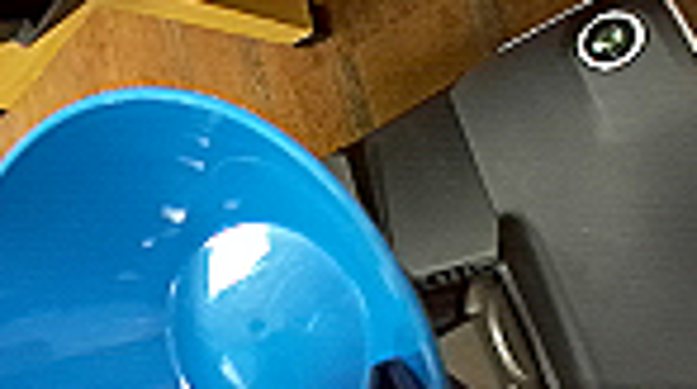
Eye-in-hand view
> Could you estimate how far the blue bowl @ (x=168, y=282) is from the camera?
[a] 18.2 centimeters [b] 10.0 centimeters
[a] 18.2 centimeters
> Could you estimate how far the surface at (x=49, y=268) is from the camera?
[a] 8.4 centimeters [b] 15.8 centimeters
[b] 15.8 centimeters
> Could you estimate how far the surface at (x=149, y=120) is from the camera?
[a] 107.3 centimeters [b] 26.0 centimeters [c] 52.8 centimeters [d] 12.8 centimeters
[d] 12.8 centimeters
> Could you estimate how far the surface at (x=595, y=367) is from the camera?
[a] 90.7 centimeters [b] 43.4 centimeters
[b] 43.4 centimeters
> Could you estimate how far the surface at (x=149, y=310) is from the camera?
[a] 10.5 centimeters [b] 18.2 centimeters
[b] 18.2 centimeters
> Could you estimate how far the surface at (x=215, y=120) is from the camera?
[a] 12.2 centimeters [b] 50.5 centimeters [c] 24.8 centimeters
[a] 12.2 centimeters
